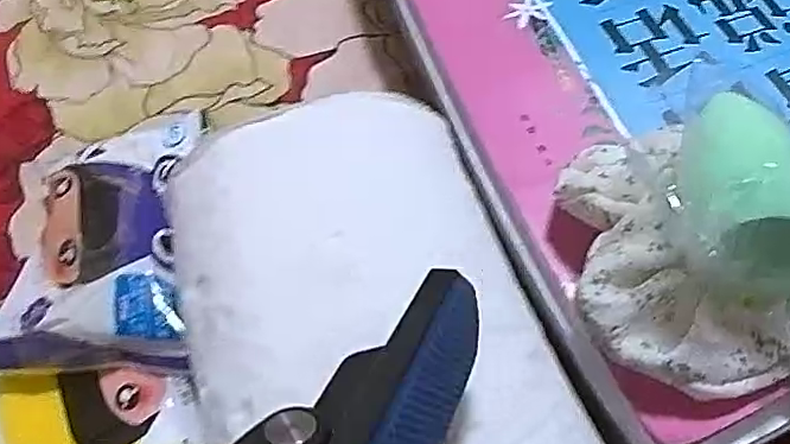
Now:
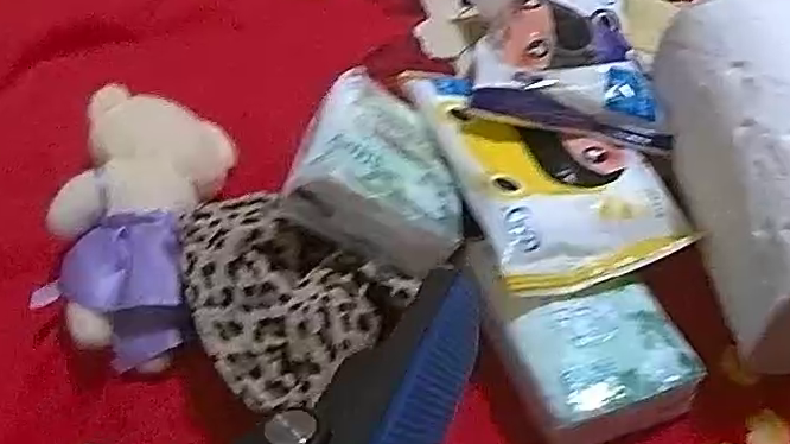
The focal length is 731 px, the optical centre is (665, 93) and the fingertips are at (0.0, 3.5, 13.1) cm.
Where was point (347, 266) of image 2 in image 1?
out of view
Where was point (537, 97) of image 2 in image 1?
[46, 340]
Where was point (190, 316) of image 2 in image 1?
out of view
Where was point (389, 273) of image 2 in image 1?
out of view
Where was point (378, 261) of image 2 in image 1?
out of view
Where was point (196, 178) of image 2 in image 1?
out of view
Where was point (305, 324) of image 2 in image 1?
out of view
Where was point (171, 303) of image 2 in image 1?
out of view
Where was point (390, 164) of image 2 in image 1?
out of view
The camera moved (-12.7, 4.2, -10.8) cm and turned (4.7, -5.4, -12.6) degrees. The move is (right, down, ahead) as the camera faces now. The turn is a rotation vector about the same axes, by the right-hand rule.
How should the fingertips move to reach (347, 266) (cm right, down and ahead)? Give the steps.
Match in image 1: out of view, so can't triangulate
Estimated depth ≈ 20.7 cm
Right of the camera ≈ -9.9 cm
Down from the camera ≈ 5.4 cm
From the fingertips = (right, down, depth) - fingertips = (-9.9, 5.4, 20.7) - (0.0, 3.5, 13.1) = (-9.9, 1.9, 7.6) cm
If I closed now, would that point be between the fingertips? no
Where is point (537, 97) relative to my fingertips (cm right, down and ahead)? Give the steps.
Match in image 1: (46, 340)
Lens distortion: too large to triangulate
Estimated depth ≈ 26.1 cm
Right of the camera = (x - centre x) · depth / focal length = (537 - 665) · 26.1 / 731 = -4.6 cm
Down from the camera = (y - centre y) · depth / focal length = (97 - 93) · 26.1 / 731 = 0.1 cm
From the fingertips = (right, down, depth) - fingertips = (-4.6, 0.1, 26.1) - (0.0, 3.5, 13.1) = (-4.6, -3.4, 13.0) cm
If I closed now, would that point be between the fingertips? no
